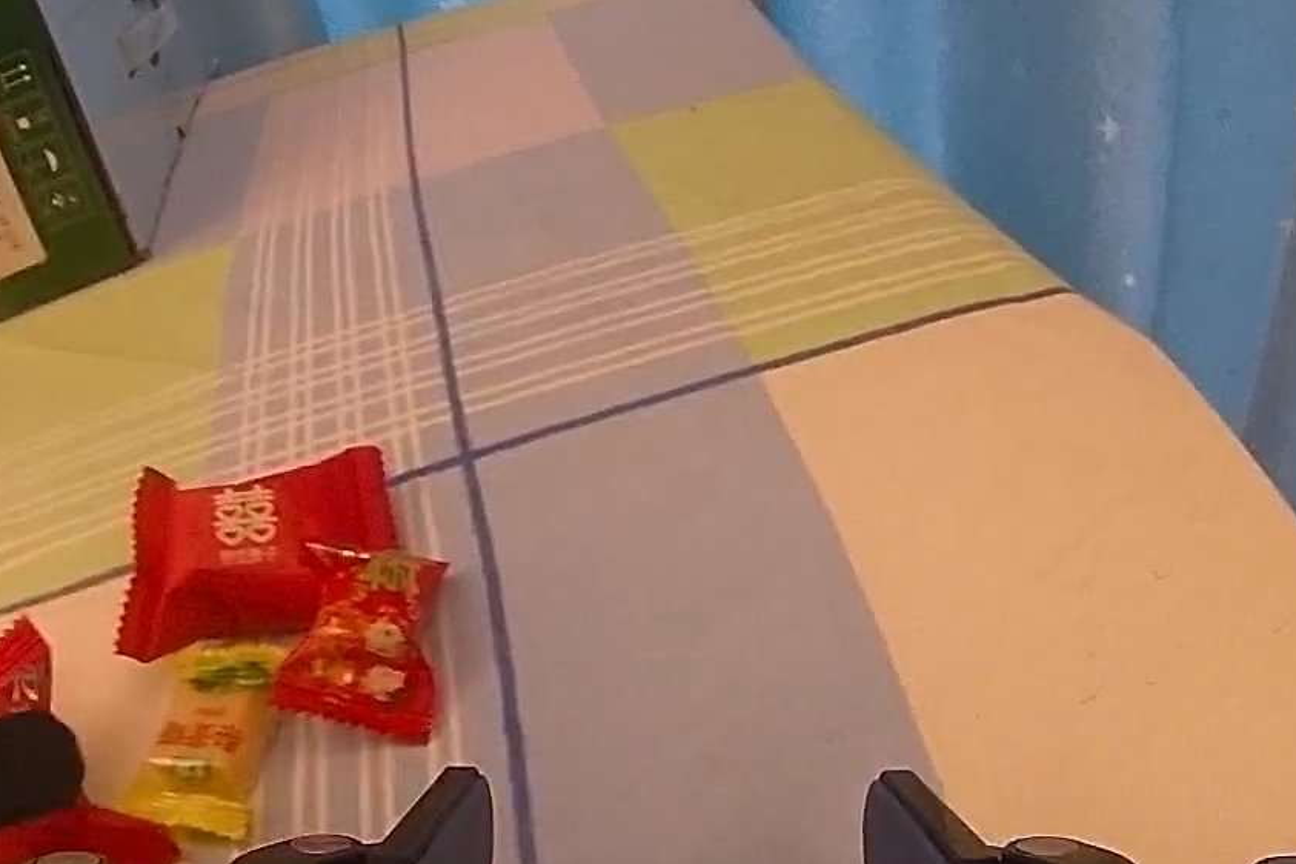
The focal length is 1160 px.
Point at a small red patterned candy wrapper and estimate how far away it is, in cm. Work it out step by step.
Location: (220, 555)
Endpoints: (242, 481), (261, 637)
Size in the image = sqrt((261 - 242)**2 + (637 - 481)**2) = 157 px
True size ~ 3.6 cm
Distance = focal length * true size / size in the image = 1160 * 3.6 / 157 = 26.6 cm
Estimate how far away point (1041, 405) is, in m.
0.270
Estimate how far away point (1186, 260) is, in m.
0.771
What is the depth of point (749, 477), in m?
0.270
